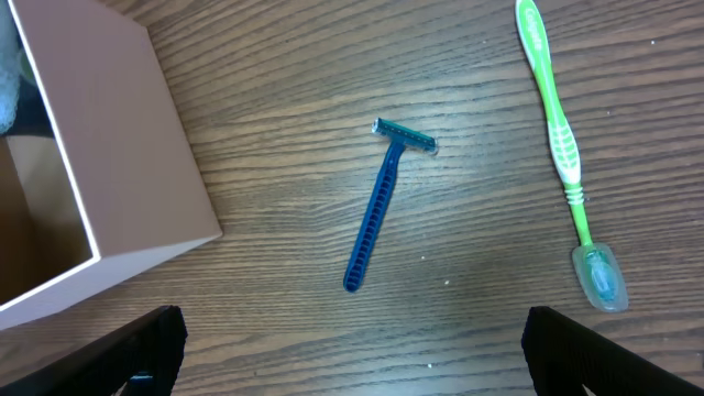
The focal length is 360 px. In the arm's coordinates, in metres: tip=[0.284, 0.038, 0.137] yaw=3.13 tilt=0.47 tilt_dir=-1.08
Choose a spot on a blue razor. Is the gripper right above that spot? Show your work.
Blue razor: at (404, 138)
Spot straight below the gripper: (403, 245)
Gap right in the picture ≈ 0.001 m
Gap up in the picture ≈ 0.071 m
Picture right, in the arm's axes = (cos(yaw), sin(yaw)) = (cos(3.13), sin(3.13)) = (-1.000, 0.012)
Picture up, in the arm's axes = (-sin(yaw), cos(yaw)) = (-0.012, -1.000)
Move = gap right × picture right + gap up × picture up = 0.001 × (-1.000, 0.012) + 0.071 × (-0.012, -1.000) = (-0.002, -0.071) m
Target = tip + move = (0.284, 0.038) + (-0.002, -0.071) = (0.282, -0.033) m
Length of the move = √((-0.002)² + (-0.071)²) = 0.071 m
Lined up (within 0.02 m)? 0.071 ≥ 0.02, so no
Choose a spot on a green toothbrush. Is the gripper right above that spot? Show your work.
Green toothbrush: at (600, 275)
Spot straight below the gripper: (403, 245)
Gap right in the picture ≈ 0.107 m
Gap up in the picture ≈ -0.008 m
Picture right, in the arm's axes = (cos(yaw), sin(yaw)) = (cos(3.13), sin(3.13)) = (-1.000, 0.012)
Picture up, in the arm's axes = (-sin(yaw), cos(yaw)) = (-0.012, -1.000)
Move = gap right × picture right + gap up × picture up = 0.107 × (-1.000, 0.012) + (-0.008) × (-0.012, -1.000) = (-0.107, 0.009) m
Target = tip + move = (0.284, 0.038) + (-0.107, 0.009) = (0.177, 0.047) m
Length of the move = √((-0.107)² + 0.009²) = 0.107 m
Lined up (within 0.02 m)? 0.107 ≥ 0.02, so no
